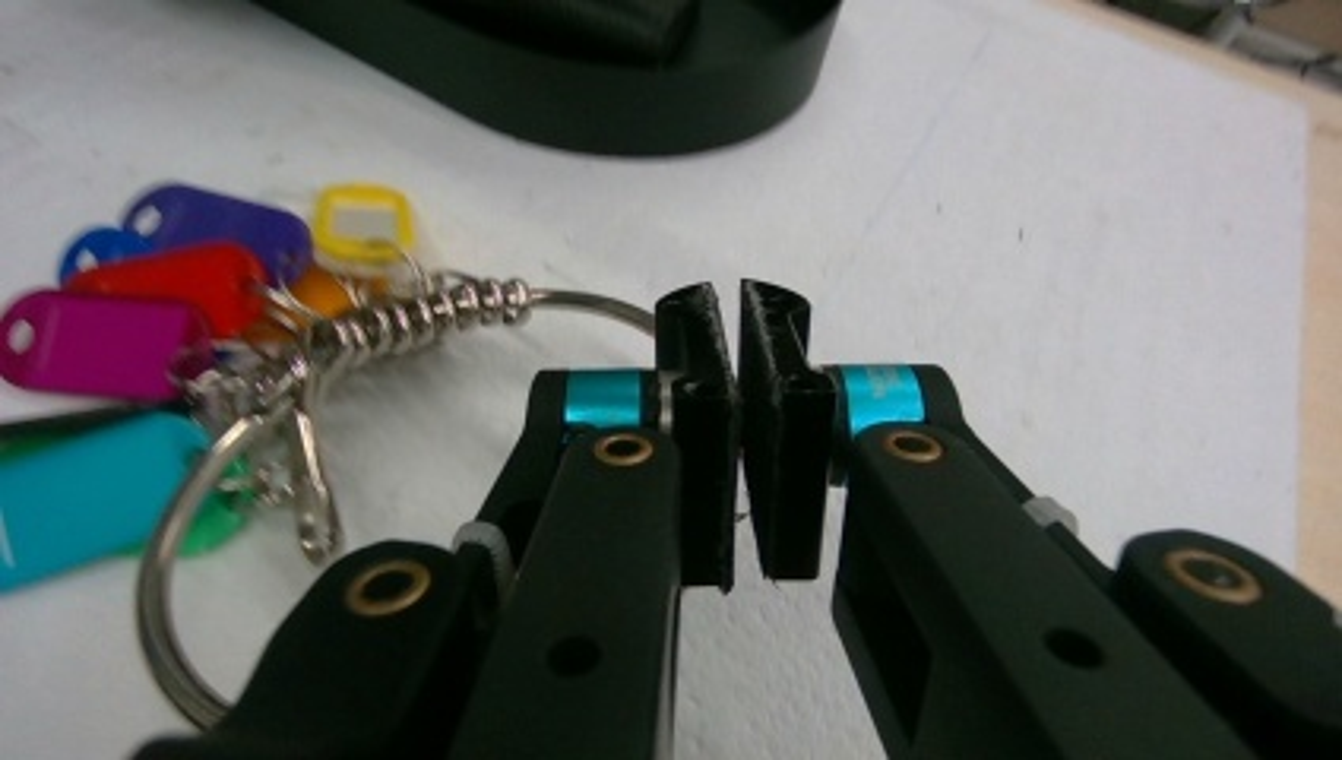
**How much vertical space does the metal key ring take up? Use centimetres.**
2.6 cm.

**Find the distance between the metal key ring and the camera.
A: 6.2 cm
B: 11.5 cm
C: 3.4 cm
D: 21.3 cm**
B: 11.5 cm

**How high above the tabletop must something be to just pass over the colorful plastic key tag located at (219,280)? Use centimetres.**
1.8 cm.

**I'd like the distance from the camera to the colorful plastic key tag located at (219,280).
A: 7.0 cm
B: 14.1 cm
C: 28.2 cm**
B: 14.1 cm

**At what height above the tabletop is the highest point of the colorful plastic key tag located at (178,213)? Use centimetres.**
1.8 cm.

